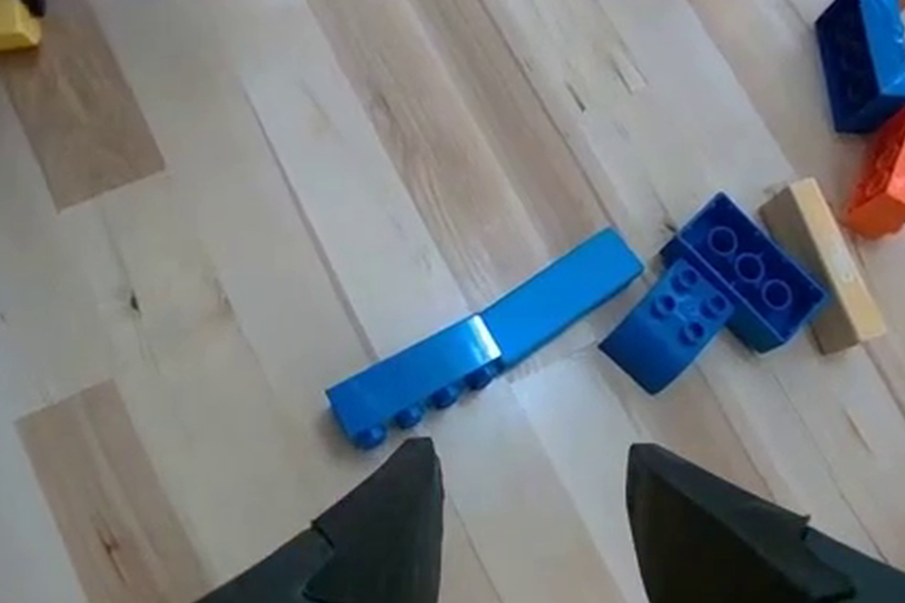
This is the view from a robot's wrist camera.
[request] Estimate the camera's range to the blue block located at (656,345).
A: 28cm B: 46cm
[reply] A: 28cm
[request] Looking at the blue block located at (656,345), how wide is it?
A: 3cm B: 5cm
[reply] A: 3cm
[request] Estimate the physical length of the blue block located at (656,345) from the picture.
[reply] 5cm
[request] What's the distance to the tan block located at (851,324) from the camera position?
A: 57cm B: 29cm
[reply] B: 29cm
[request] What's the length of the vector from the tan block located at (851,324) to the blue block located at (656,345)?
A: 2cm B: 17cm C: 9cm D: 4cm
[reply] C: 9cm
